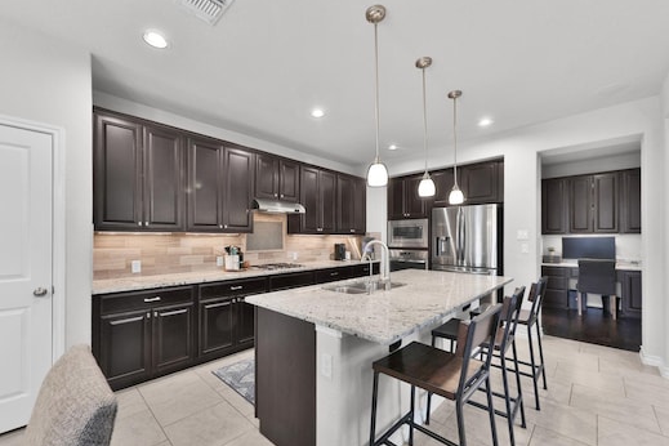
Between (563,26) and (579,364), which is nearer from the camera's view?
(563,26)

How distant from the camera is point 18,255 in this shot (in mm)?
1893

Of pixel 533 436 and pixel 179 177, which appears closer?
pixel 533 436

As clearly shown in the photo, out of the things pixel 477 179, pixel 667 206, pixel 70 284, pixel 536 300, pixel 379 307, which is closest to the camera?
pixel 379 307

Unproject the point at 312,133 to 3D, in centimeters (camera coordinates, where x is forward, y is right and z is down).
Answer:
(411, -32, -119)

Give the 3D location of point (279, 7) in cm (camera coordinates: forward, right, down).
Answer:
(192, -35, -132)

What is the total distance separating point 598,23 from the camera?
216 centimetres

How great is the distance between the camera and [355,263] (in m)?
4.82

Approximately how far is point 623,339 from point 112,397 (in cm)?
534

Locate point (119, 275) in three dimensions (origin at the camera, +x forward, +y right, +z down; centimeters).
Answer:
(287, -216, 53)

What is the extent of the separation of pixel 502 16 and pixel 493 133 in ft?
7.95

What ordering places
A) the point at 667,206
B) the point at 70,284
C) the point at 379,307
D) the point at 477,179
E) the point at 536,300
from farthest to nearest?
1. the point at 477,179
2. the point at 667,206
3. the point at 536,300
4. the point at 70,284
5. the point at 379,307

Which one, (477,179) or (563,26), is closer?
(563,26)

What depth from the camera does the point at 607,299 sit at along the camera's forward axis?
5262 millimetres

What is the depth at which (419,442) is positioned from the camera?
1856 mm

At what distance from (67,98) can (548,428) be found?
13.4ft

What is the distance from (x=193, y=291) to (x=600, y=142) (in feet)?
15.3

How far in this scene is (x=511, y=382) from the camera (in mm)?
2663

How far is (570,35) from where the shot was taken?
2.27 metres

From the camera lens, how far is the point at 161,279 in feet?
9.32

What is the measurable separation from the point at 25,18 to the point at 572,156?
6655mm

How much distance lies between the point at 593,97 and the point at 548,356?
271 cm

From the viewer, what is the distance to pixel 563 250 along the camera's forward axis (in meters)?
5.72
